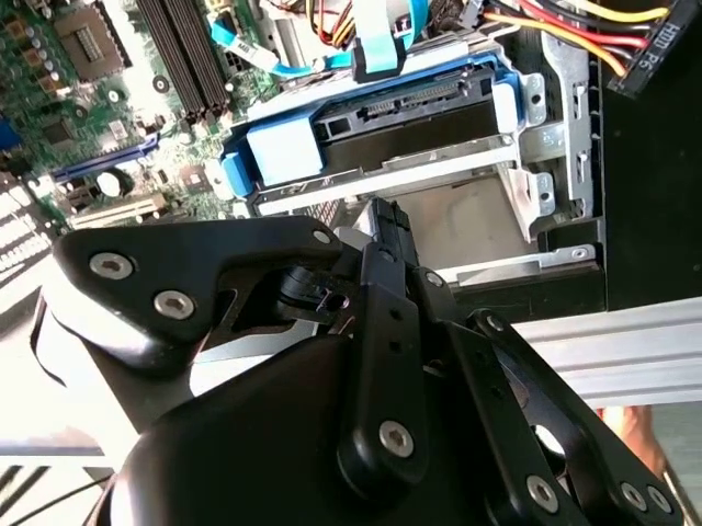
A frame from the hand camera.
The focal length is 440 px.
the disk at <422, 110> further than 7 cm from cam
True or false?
true

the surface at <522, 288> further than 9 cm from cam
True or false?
true

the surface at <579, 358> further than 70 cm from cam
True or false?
false

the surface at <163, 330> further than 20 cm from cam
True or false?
false

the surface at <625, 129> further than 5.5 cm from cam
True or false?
true

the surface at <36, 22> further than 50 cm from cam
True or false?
false

